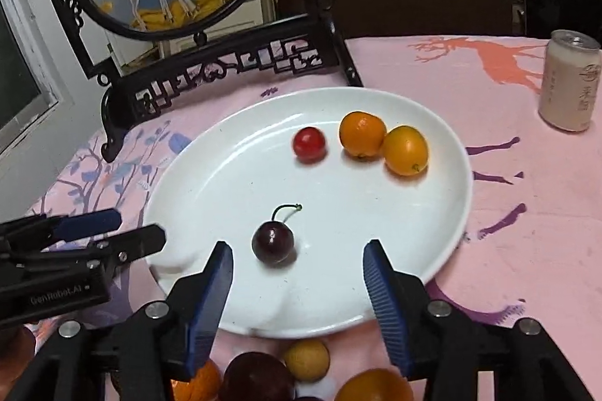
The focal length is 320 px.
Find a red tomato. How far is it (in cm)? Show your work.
Position in the image: (309, 141)
Edges: (309, 127), (309, 163)
Size in pixels = 163 - 127 = 36 px
Actual size ~ 3.1 cm
Distance from the camera = focal length * actual size / size in pixels = 320 * 3.1 / 36 = 27.6 cm
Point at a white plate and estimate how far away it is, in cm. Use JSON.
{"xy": [240, 169], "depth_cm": 30.2}
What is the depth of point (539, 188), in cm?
19.8
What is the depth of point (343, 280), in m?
0.189
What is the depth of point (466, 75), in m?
0.349
